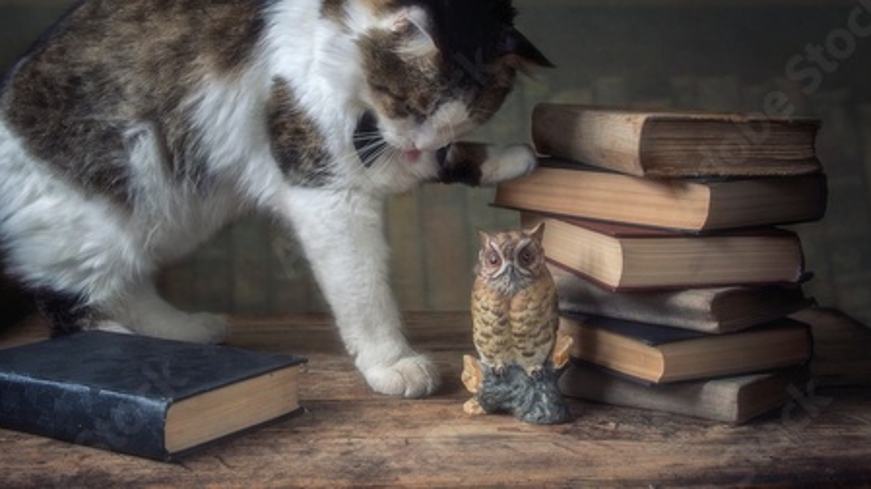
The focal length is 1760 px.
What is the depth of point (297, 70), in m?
1.064
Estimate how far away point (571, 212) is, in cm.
104.4
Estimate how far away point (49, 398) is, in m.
0.948
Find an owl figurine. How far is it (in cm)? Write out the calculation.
Pixel: (515, 303)
Edge pixels: (511, 231), (526, 373)
Size in the image = sqrt((526 - 511)**2 + (373 - 231)**2) = 143 px
Physical size ~ 7.9 cm
Depth = focal length * physical size / size in the image = 1760 * 7.9 / 143 = 97.2 cm
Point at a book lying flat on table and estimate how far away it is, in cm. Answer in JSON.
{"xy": [129, 391], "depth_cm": 92.1}
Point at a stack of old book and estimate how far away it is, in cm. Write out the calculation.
Pixel: (677, 253)
Edge pixels: (612, 109), (751, 416)
Size in the image = sqrt((751 - 612)**2 + (416 - 109)**2) = 337 px
Physical size ~ 19.1 cm
Depth = focal length * physical size / size in the image = 1760 * 19.1 / 337 = 99.8 cm
